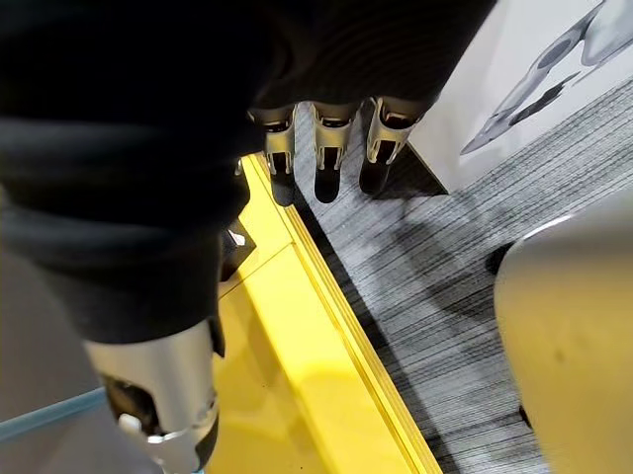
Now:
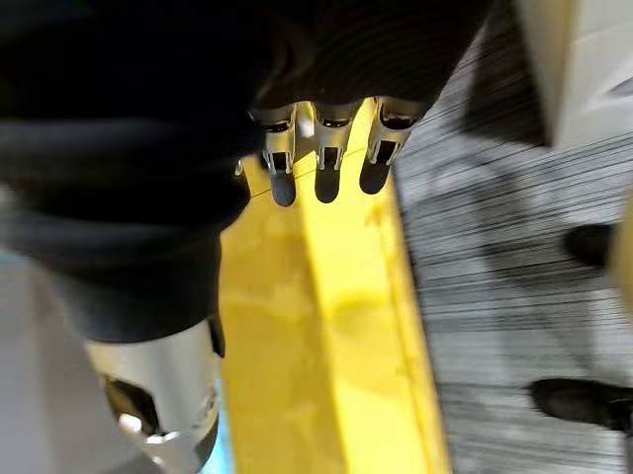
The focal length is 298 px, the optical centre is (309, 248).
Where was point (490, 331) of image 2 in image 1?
[465, 367]
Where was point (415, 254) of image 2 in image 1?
[373, 311]
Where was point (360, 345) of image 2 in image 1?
[346, 430]
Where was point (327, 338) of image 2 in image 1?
[313, 433]
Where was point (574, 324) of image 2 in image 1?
hidden
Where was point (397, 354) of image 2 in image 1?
[383, 428]
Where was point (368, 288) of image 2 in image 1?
[335, 368]
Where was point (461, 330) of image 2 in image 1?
[440, 374]
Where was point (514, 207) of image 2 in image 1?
[439, 248]
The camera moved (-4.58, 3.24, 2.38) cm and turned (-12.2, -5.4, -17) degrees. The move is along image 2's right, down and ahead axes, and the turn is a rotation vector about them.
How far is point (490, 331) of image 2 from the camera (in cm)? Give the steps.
Same point in image 1: (465, 367)
Lens distortion: small
Without the rotation = (465, 367) rotated by (12.2, 5.4, 17) degrees = (457, 345)
Disparity in x = 457 − 490 = -33 px
Pixels from centre = 457 − 309 = 148 px
Depth = (focal length × move right − pixels from centre × move ahead) ÷ disparity = (298 × (-4.58) − 148 × 2.38) ÷ (-33) = (-1364.84 − 352.24) ÷ (-33) = -1717.08 ÷ (-33) = 52.0 cm
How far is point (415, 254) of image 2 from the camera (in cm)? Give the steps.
Same point in image 1: (373, 311)
Lens distortion: small
Without the rotation = (373, 311) rotated by (12.2, 5.4, 17) degrees = (388, 268)
Disparity in x = 388 − 415 = -27 px
Pixels from centre = 388 − 309 = 79 px
Depth = (focal length × move right − pixels from centre × move ahead) ÷ disparity = (298 × (-4.58) − 79 × 2.38) ÷ (-27) = (-1364.84 − 188.02) ÷ (-27) = -1552.86 ÷ (-27) = 57.5 cm
